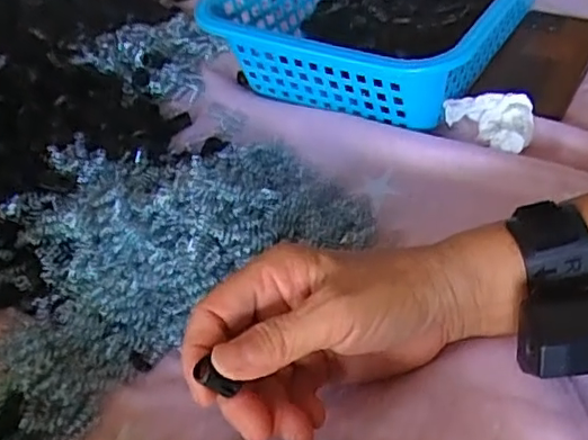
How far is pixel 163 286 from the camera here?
14.66 inches

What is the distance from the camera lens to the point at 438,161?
0.430 m

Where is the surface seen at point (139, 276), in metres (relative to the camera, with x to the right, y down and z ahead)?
(-0.085, 0.032, 0.375)

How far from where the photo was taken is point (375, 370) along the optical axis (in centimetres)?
32.2

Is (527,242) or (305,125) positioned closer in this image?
(527,242)

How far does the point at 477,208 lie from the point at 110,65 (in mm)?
328

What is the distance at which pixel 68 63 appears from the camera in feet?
1.771

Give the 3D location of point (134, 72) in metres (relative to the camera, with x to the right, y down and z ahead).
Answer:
(-0.130, -0.124, 0.558)

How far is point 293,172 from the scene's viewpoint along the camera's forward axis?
0.451 meters

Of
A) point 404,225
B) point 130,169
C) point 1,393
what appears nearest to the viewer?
point 1,393

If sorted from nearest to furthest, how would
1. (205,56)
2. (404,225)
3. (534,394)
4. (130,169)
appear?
1. (534,394)
2. (404,225)
3. (130,169)
4. (205,56)

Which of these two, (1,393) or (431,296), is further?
(1,393)

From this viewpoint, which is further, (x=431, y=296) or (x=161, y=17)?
(x=161, y=17)

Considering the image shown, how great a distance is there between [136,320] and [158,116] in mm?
214

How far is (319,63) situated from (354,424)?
24.8 centimetres

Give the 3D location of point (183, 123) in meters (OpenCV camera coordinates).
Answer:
(-0.085, -0.076, 0.517)

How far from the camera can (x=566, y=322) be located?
0.273m

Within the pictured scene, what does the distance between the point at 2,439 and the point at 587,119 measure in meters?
0.417

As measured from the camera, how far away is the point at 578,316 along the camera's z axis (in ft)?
0.901

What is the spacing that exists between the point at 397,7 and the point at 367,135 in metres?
0.155

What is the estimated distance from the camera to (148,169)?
0.459 m

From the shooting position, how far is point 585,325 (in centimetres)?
27.0

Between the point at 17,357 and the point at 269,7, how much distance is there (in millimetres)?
337
